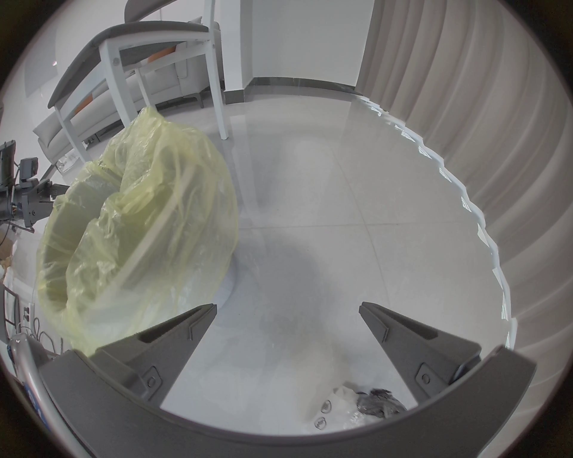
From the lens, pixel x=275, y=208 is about 38.4 centimeters away.
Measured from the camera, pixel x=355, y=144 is 60.1 centimeters away.
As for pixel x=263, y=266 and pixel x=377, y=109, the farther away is pixel x=377, y=109.
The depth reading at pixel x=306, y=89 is 127.4 centimeters.
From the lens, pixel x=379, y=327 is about 6.8 centimeters away.
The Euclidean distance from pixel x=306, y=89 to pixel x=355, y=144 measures 128.7 centimeters.
